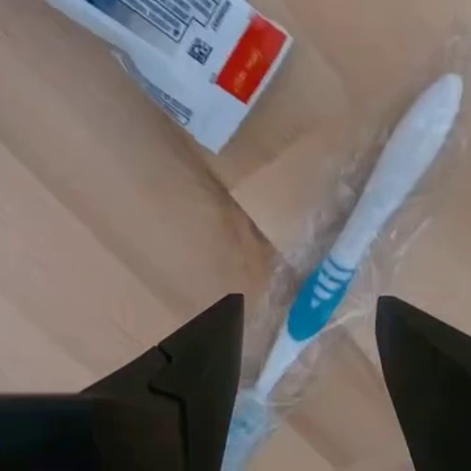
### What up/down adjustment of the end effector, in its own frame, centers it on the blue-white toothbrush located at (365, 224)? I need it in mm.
Up: 13 mm

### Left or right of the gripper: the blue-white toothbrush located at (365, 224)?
Right

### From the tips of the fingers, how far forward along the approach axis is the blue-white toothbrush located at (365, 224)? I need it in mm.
Approx. 31 mm

